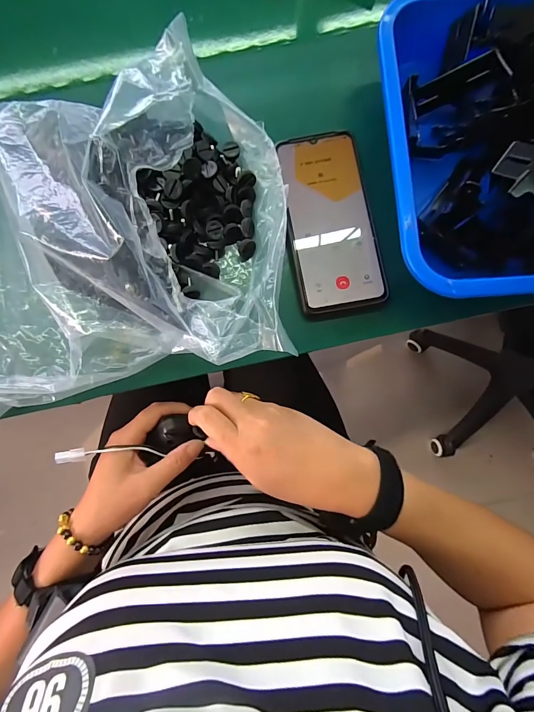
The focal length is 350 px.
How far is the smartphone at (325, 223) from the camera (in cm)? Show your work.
Opposite edges: (309, 136), (347, 310)
Actual size across the view ~ 15.7 cm
Size in the image = sqrt((347 - 309)**2 + (310 - 136)**2) = 178 px
Distance from the camera = focal length * actual size / size in the image = 350 * 15.7 / 178 = 30.9 cm
